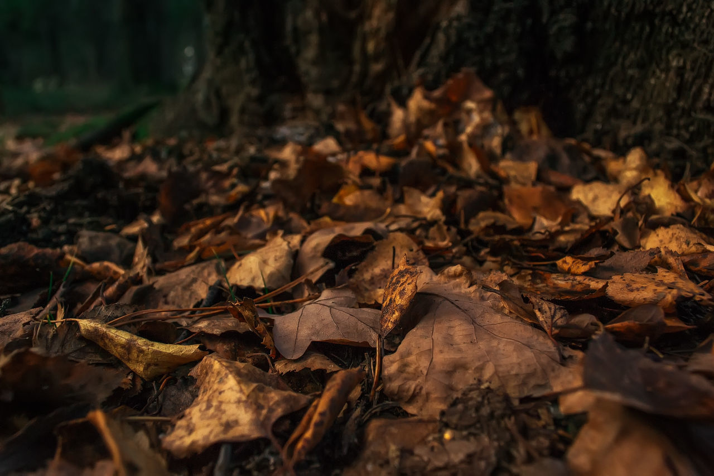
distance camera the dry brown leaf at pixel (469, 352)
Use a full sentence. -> The distance from the camera to the dry brown leaf at pixel (469, 352) is 10.6 inches.
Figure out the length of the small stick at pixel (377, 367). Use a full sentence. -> At its longest, the small stick at pixel (377, 367) measures roughly 1.4 inches.
